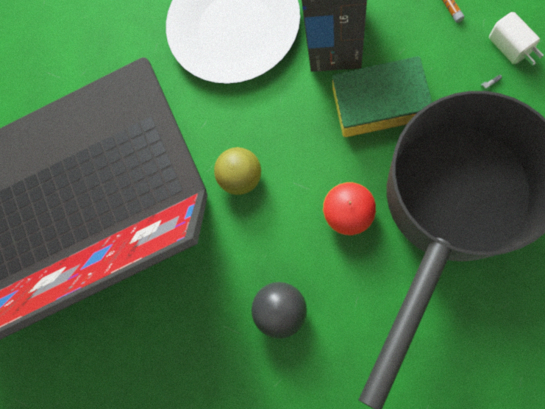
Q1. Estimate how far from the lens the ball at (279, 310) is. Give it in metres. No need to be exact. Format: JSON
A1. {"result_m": 0.52}

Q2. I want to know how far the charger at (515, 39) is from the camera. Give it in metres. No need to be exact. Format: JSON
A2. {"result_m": 0.57}

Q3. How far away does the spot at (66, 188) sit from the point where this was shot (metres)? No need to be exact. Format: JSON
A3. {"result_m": 0.63}

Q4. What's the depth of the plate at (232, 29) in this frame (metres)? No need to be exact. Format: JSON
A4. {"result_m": 0.66}

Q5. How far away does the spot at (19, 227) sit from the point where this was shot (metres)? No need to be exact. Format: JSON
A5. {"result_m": 0.63}

